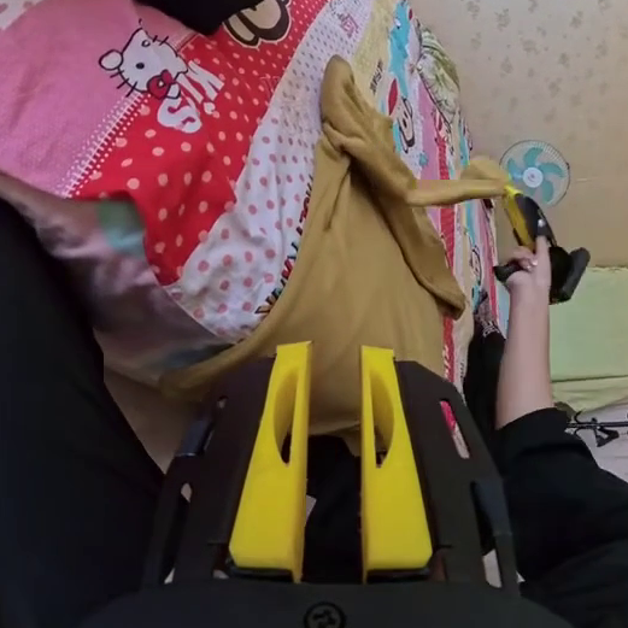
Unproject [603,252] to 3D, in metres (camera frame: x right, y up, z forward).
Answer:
(2.172, 0.539, 2.005)

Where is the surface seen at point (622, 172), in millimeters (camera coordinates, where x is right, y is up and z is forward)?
(1815, 924, 1440)

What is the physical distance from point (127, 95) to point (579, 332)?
2690 millimetres

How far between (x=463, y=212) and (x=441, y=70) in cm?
63.6

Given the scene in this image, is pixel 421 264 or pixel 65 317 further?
pixel 421 264

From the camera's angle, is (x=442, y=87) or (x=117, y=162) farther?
(x=442, y=87)

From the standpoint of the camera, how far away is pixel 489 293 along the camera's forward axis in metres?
1.329

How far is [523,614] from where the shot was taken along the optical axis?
37 mm

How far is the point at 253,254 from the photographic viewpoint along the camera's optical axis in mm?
285

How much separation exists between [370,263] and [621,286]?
2.731 m

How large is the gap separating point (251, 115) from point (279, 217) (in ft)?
0.361

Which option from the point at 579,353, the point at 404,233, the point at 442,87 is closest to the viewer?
the point at 404,233

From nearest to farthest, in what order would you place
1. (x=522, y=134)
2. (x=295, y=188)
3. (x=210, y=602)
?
1. (x=210, y=602)
2. (x=295, y=188)
3. (x=522, y=134)

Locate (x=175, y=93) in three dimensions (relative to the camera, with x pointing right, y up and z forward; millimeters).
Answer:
(-103, 164, 215)

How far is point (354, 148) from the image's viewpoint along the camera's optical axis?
15.96 inches

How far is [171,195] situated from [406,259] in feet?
1.463

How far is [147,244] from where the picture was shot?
21.5 centimetres

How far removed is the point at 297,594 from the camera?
45 millimetres

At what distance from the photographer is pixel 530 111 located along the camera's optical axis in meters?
1.412

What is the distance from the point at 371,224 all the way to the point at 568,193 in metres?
2.082

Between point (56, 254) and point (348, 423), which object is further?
point (348, 423)

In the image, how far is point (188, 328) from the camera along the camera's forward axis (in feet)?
0.962

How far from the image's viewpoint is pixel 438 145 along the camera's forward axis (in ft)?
3.263
